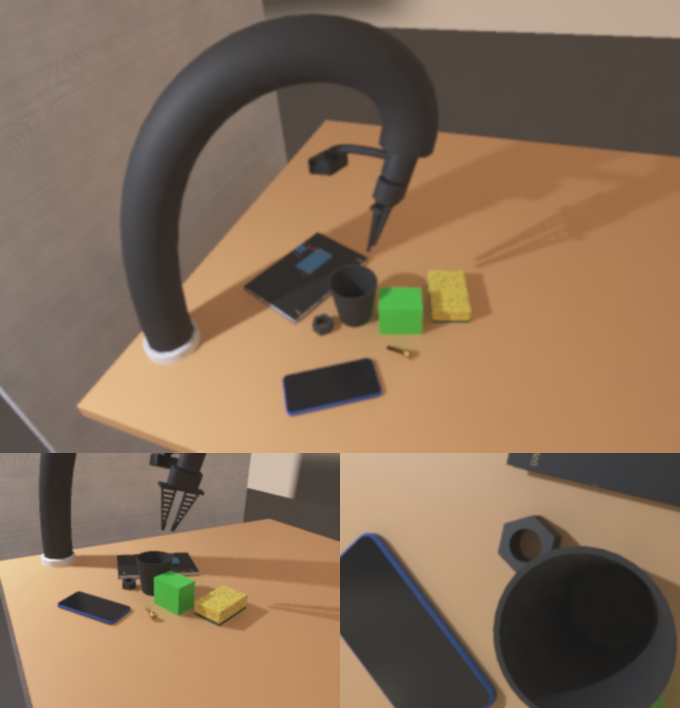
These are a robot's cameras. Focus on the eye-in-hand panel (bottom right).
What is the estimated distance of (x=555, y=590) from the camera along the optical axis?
0.238 meters

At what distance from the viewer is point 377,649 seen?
0.317 metres

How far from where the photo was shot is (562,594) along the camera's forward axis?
0.250m

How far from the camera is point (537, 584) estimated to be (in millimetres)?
213

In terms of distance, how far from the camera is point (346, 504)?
32.1 cm
